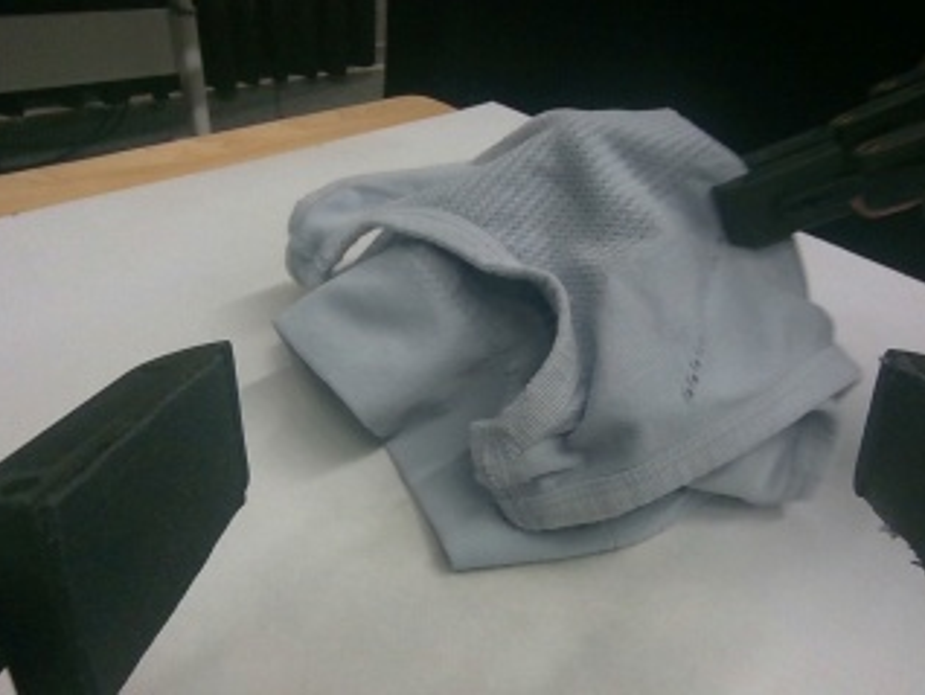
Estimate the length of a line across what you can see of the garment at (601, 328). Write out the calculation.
Real size ≈ 16.6 cm
Edge pixels: (354, 410), (799, 264)
Apparent size = √((799 − 354)² + (410 − 264)²) = 468 px
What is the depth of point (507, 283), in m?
0.229
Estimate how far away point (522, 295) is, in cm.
23.0
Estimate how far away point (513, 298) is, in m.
0.231
